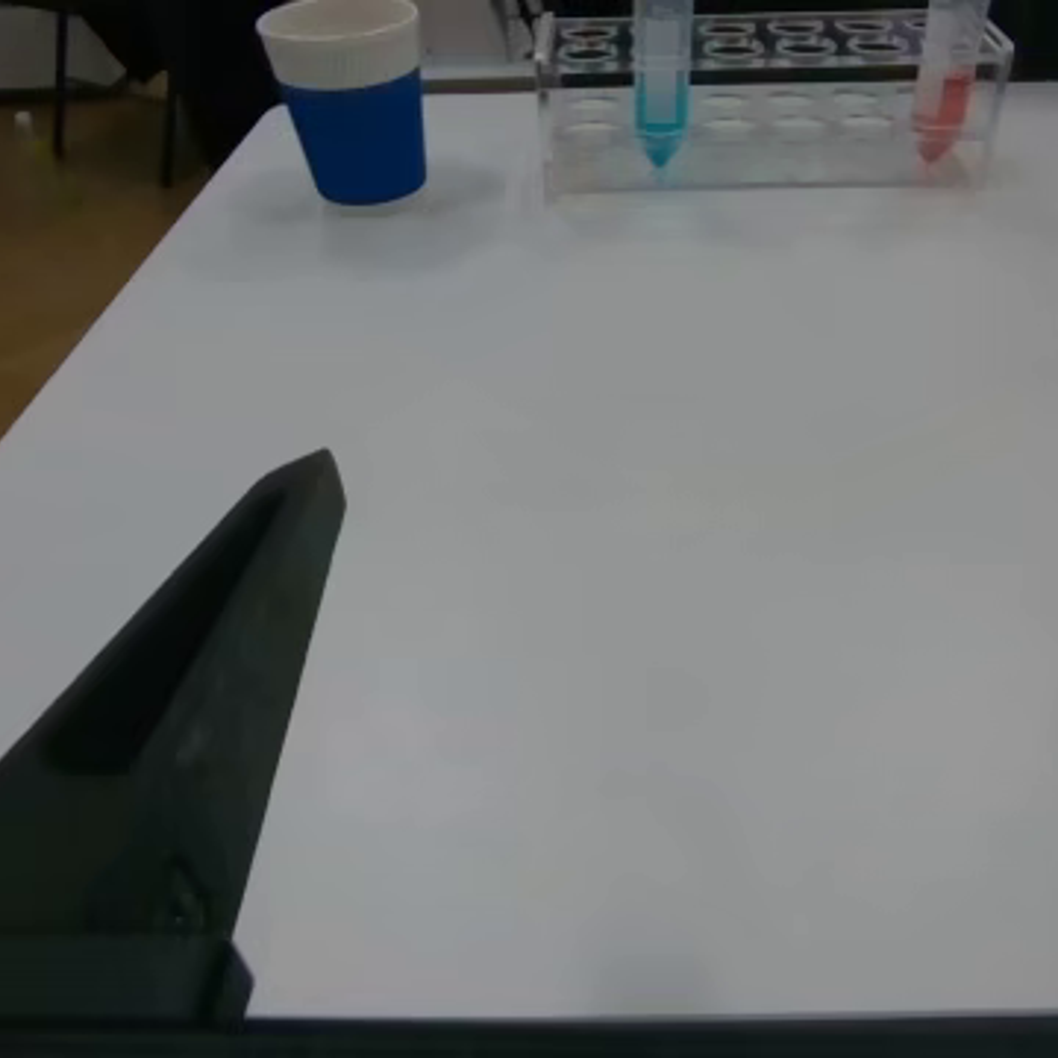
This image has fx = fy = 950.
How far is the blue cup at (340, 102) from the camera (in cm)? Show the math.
Physical size ~ 6.5 cm
Opposite edges: (287, 105), (422, 98)
Size in the image = sqrt((422 - 287)**2 + (105 - 98)**2) = 135 px
Distance = focal length * physical size / size in the image = 950 * 6.5 / 135 = 45.7 cm
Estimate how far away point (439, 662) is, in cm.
28.2
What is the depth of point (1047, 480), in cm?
33.5
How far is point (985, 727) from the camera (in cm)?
26.2
